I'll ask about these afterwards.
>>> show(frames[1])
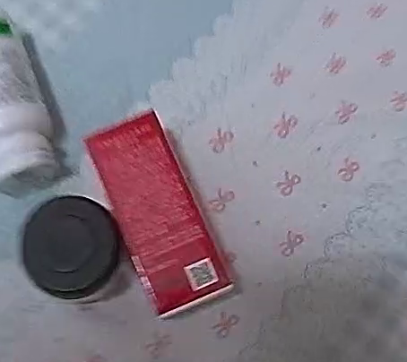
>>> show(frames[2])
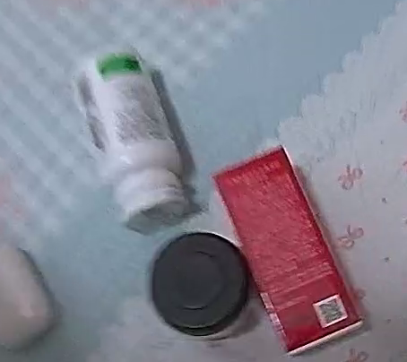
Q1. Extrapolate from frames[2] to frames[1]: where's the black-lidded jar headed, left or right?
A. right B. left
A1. B

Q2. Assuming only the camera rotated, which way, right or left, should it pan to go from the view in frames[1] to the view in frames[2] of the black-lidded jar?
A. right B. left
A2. B

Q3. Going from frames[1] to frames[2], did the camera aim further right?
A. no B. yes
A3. A

